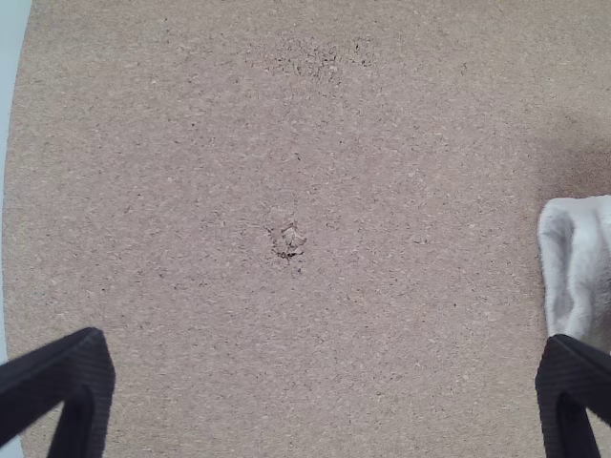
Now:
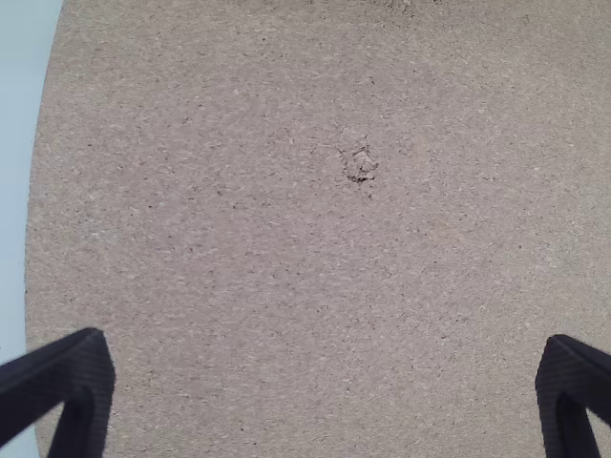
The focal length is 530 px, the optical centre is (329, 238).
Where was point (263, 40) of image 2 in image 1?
[193, 126]
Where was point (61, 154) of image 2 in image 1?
[24, 242]
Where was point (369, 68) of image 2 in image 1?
[295, 144]
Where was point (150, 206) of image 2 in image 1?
[103, 289]
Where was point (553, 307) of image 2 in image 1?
[494, 359]
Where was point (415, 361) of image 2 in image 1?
[353, 416]
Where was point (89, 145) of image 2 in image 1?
[47, 235]
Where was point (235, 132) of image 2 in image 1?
[171, 218]
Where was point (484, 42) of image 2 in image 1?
[415, 101]
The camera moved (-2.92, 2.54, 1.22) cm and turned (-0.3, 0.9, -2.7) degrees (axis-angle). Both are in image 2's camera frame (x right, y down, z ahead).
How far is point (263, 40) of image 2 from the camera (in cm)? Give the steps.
Match in image 1: (193, 126)
Lens distortion: too large to triangulate
Depth ≈ 17.6 cm
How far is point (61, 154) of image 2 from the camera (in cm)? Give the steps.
Match in image 1: (24, 242)
Lens distortion: too large to triangulate
Depth ≈ 16.3 cm
